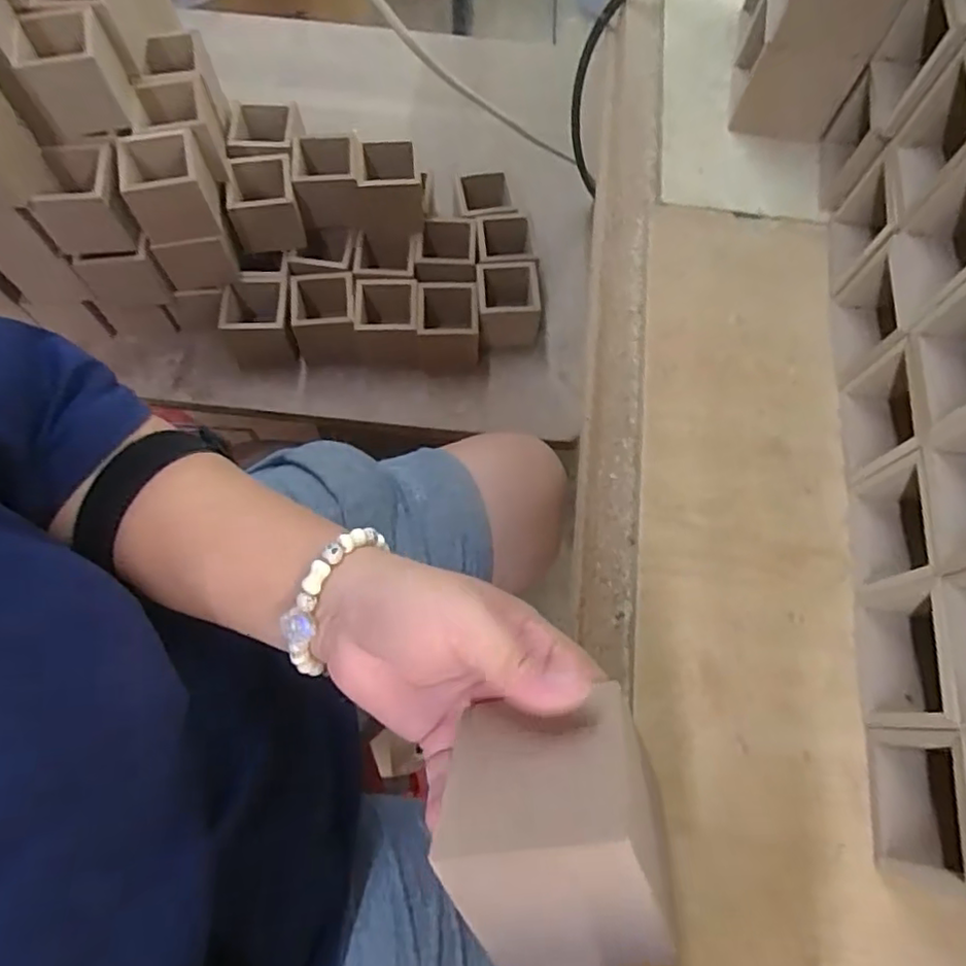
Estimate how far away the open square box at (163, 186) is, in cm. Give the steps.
Opposite edges: (160, 131), (177, 242)
True size: about 9.8 cm
Size in pixels = sqrt((177 - 160)^2 + (242 - 131)^2) = 112 px
Focal length: about 630 px
Depth = focal length * true size / size in pixels = 630 * 9.8 / 112 = 55.1 cm
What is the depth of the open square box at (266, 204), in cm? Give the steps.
Opposite edges: (266, 155), (266, 253)
True size: about 9.7 cm
Size in pixels = 253 - 155 = 98 px
Depth = focal length * true size / size in pixels = 630 * 9.7 / 98 = 62.4 cm
